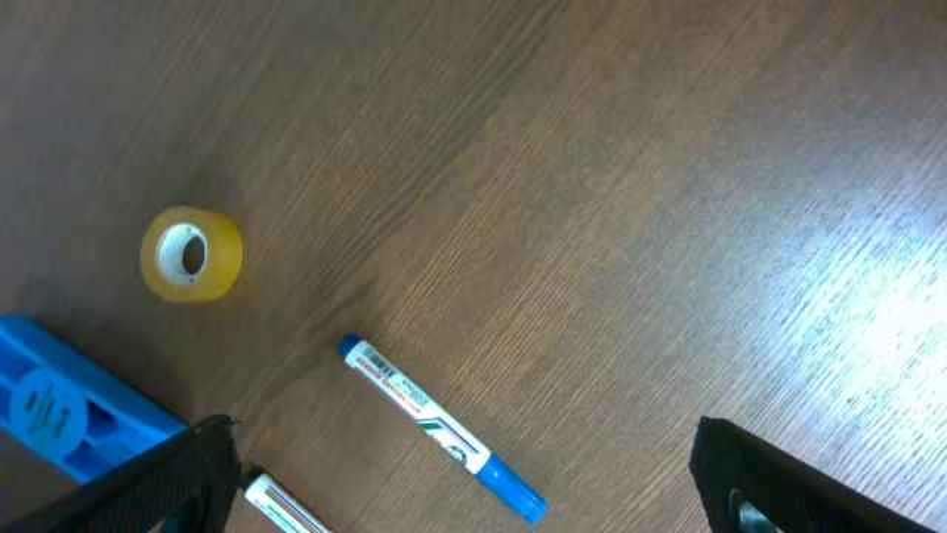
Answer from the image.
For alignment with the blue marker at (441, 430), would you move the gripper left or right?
Left.
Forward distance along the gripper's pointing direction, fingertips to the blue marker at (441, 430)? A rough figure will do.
12 cm.
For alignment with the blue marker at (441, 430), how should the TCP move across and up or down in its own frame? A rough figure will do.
Left: 2 cm and down: 11 cm.
